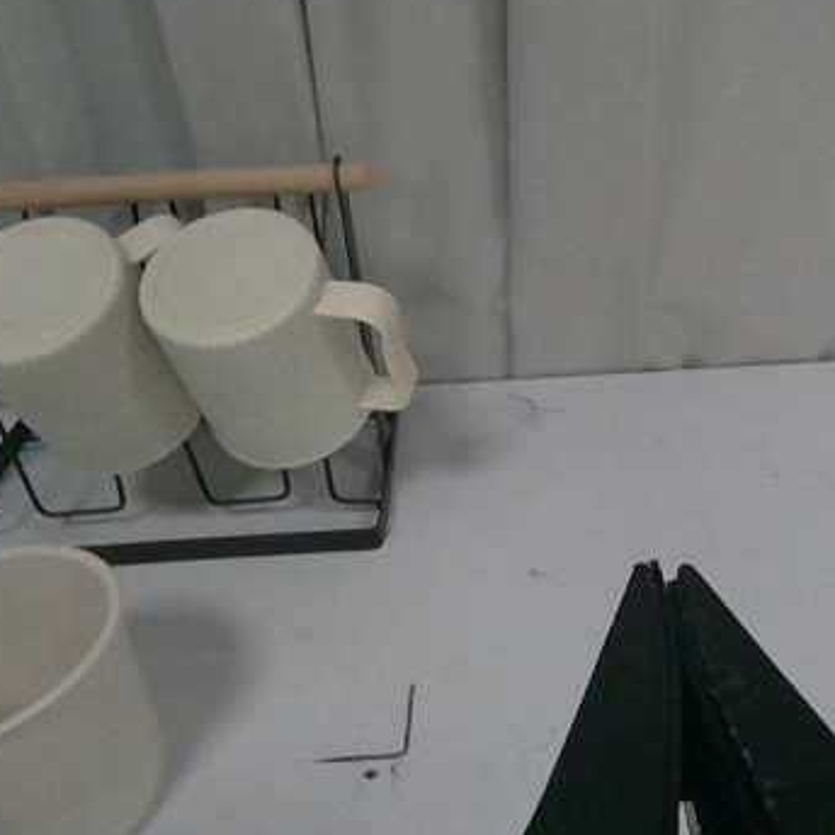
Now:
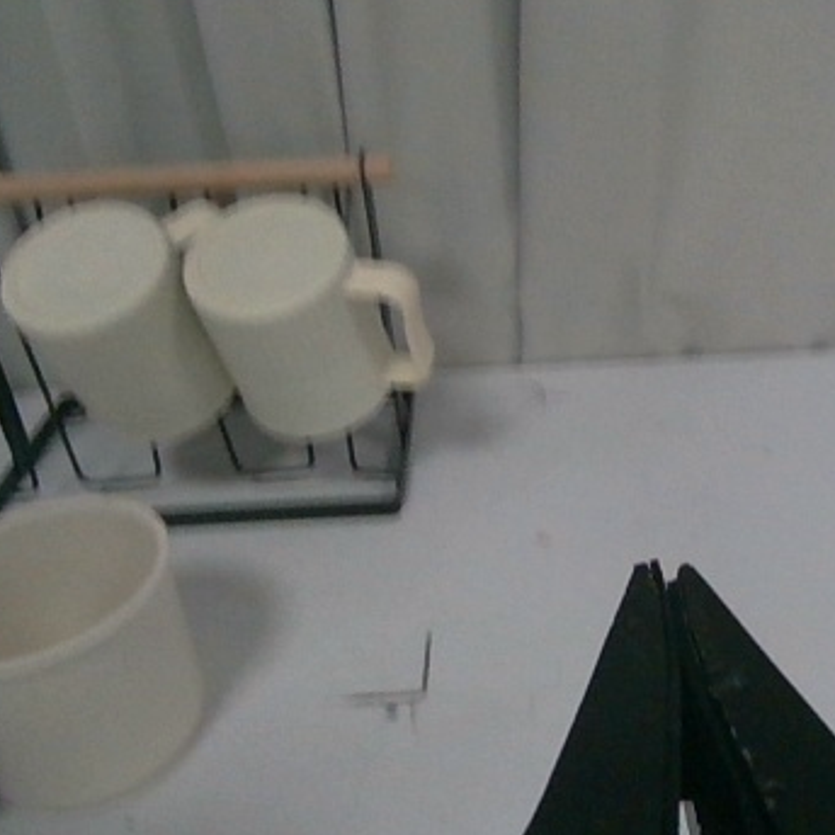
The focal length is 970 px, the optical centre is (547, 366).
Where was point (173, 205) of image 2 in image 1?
[135, 217]
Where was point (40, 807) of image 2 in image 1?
out of view
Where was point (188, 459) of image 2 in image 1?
[155, 487]
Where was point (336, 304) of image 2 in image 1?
[307, 327]
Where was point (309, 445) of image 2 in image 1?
[284, 472]
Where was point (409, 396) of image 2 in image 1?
[392, 416]
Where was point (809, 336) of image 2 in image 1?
[817, 347]
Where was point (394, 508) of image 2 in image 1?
[376, 539]
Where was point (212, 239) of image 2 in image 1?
[171, 258]
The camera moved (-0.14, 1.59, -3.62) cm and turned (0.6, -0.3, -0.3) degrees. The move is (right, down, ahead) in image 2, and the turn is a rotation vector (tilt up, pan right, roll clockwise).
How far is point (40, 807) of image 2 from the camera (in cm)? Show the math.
Match in image 1: out of view, so can't triangulate
Estimated depth ≈ 36.4 cm
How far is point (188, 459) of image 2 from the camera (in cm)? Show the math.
Match in image 1: (155, 487)
Lens distortion: small
Without the rotation = (155, 487) rotated by (-0.6, 0.3, 0.3) degrees = (160, 495)
Parallax in y = 495 - 459 = 36 px
Pixels from centre = 495 - 366 = 129 px
Depth = (focal length · move down - pixels from centre · move ahead) / parallax = (970 · 1.59 - 129 · (-3.62)) / 36 = (1542.3 - (-466.98)) / 36 = 2009.28 / 36 = 55.8 cm
